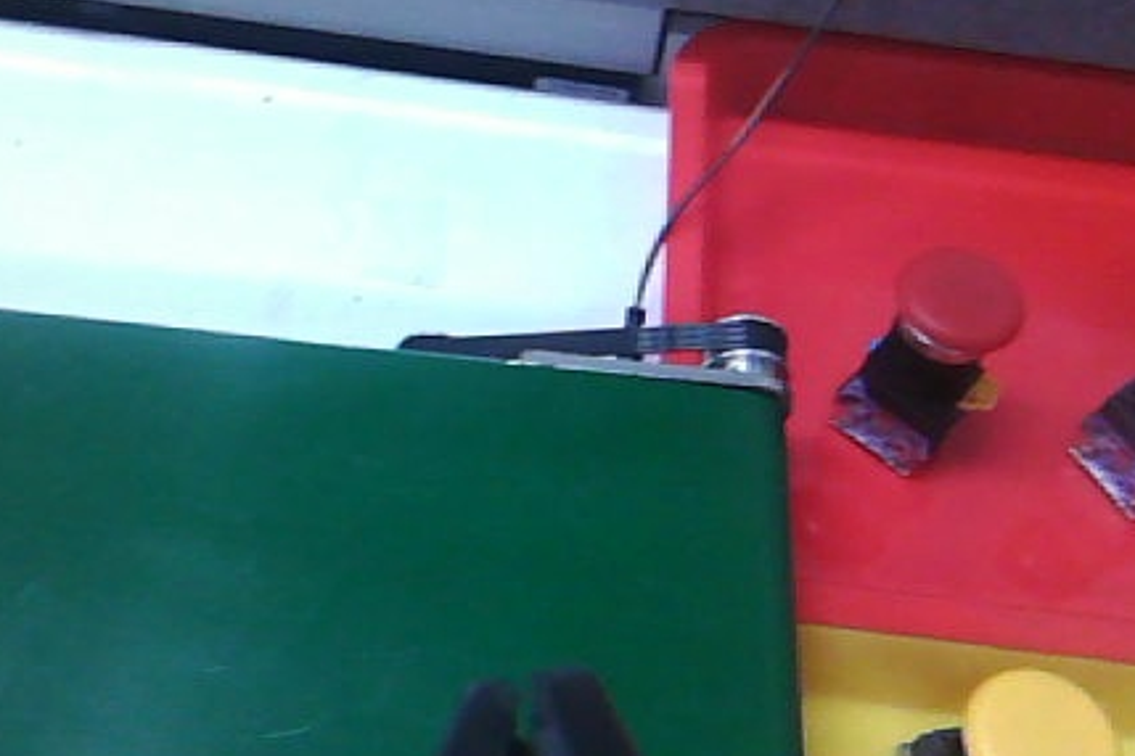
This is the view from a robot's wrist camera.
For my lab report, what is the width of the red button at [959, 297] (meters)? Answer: In reality, the red button at [959, 297] is 0.037 meters wide.
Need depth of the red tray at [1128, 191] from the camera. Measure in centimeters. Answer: The camera is separated from the red tray at [1128, 191] by 52.0 centimeters.
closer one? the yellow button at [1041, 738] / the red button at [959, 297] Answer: Between the yellow button at [1041, 738] and the red button at [959, 297], the one closer to the camera is the yellow button.
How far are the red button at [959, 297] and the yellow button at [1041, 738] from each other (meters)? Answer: The segment joining the red button at [959, 297] and the yellow button at [1041, 738] has a length of 0.134 meters.
